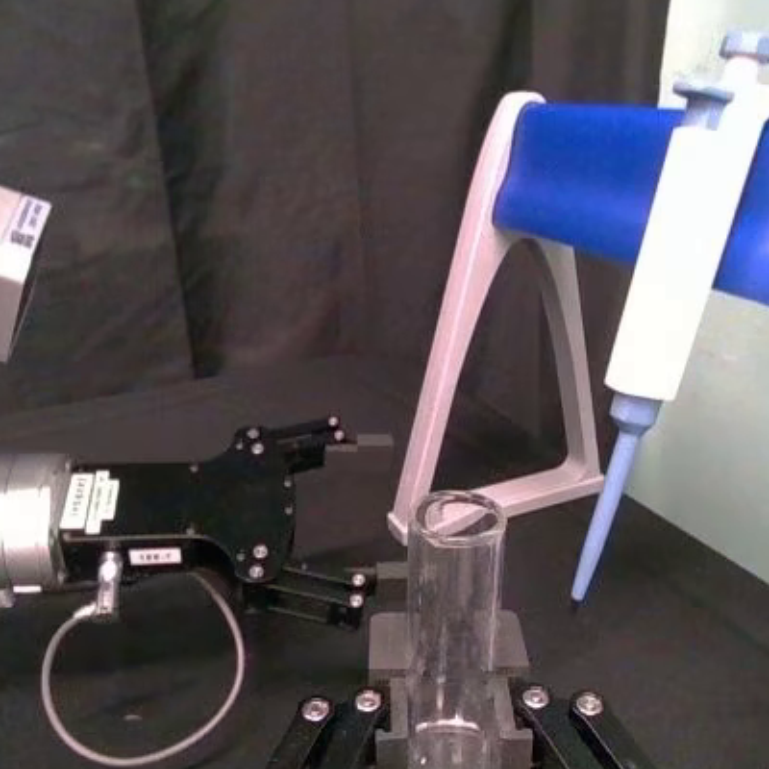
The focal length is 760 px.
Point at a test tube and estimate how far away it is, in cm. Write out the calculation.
Position in the image: (454, 525)
Edge pixels: (408, 640), (495, 640)
Size in pixels = 495 - 408 = 87 px
Physical size: about 1.6 cm
Depth = focal length * physical size / size in pixels = 760 * 1.6 / 87 = 14.0 cm
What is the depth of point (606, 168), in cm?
35.7
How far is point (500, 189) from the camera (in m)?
0.44
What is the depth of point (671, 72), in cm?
78.7
